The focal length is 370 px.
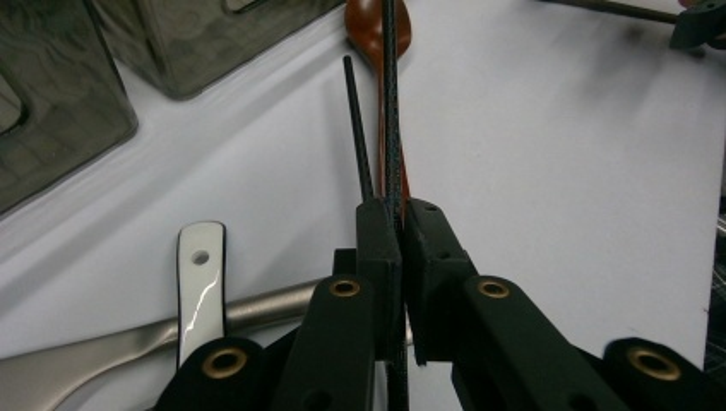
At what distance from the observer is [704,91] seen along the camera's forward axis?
10.89 inches

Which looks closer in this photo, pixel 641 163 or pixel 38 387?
pixel 38 387

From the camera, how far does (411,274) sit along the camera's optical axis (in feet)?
0.279

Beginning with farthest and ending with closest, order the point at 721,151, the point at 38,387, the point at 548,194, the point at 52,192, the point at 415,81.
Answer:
the point at 721,151 > the point at 415,81 > the point at 548,194 > the point at 52,192 > the point at 38,387

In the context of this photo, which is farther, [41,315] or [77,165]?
[77,165]

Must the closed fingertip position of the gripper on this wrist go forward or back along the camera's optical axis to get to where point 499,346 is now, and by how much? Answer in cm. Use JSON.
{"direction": "back", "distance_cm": 5.7}

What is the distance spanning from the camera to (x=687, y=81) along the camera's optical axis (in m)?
0.280

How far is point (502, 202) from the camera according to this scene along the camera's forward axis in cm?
18.8

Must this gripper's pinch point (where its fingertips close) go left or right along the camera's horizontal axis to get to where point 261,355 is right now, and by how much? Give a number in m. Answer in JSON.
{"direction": "left", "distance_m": 0.025}

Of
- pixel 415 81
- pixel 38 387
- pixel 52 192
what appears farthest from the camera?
pixel 415 81

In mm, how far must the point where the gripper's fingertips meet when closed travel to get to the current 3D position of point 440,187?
79

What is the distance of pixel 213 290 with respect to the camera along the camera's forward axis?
127 mm

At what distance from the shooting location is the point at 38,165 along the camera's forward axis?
0.137m

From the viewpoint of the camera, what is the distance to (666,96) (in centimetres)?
26.4

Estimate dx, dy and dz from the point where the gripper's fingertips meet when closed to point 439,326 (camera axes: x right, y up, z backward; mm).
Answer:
(6, -17, 37)

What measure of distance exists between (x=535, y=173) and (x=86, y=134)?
0.693 feet

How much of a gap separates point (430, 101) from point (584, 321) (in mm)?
136

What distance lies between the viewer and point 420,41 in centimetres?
24.4

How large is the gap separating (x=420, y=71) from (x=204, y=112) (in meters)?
0.128

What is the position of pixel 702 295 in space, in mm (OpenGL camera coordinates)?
(168, -44, -182)

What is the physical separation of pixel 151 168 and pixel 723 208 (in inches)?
12.19

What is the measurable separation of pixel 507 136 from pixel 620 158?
0.241ft

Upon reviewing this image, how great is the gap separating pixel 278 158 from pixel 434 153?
80mm

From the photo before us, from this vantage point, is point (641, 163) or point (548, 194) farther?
point (641, 163)

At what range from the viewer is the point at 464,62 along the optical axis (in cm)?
24.2

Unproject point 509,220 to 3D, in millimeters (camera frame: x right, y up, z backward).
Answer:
(72, -7, -183)

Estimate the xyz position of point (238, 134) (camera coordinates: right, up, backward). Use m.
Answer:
(-0.060, 0.034, -0.179)
